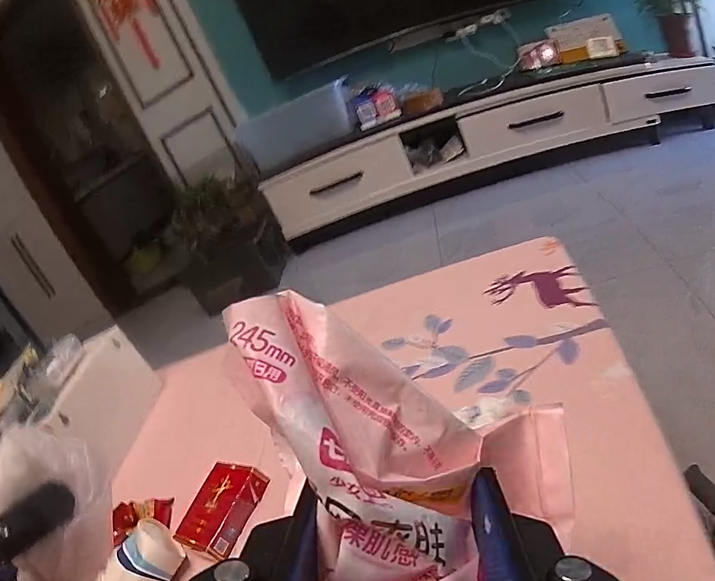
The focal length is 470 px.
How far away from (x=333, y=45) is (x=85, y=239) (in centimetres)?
194.3

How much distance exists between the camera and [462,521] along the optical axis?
90 millimetres

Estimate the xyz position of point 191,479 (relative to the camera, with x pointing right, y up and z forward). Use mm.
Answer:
(-177, -189, 438)

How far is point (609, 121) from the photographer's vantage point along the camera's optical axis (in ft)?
5.294

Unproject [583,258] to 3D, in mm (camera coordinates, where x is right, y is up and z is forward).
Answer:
(604, 103, 1166)

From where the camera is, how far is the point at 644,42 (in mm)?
1617

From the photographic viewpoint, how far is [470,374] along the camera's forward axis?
394mm

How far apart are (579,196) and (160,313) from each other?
209.5 cm

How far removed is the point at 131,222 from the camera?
10.659 feet

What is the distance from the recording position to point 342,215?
6.374 feet

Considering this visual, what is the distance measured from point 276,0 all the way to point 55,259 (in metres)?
1.994

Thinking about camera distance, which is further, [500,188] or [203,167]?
[203,167]

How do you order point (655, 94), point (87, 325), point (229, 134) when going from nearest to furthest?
point (655, 94), point (229, 134), point (87, 325)

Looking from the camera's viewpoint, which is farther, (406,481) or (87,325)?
(87,325)

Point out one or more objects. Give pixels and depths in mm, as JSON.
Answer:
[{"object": "pink wrapper", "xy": [352, 419], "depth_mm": 94}]

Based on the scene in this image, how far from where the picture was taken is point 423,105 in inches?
68.61

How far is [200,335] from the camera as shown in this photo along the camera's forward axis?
6.140ft

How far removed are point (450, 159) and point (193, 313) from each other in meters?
1.333
